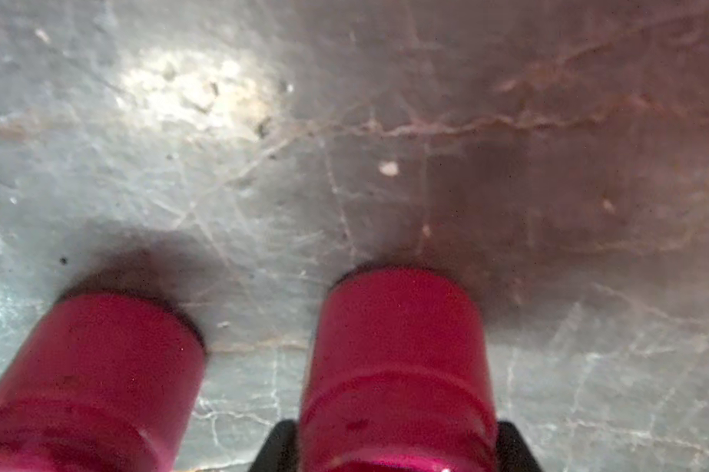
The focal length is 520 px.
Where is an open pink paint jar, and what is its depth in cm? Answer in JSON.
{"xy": [394, 349], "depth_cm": 8.3}
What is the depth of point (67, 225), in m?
0.09
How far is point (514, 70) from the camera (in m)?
0.08
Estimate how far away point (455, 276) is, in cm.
9.8
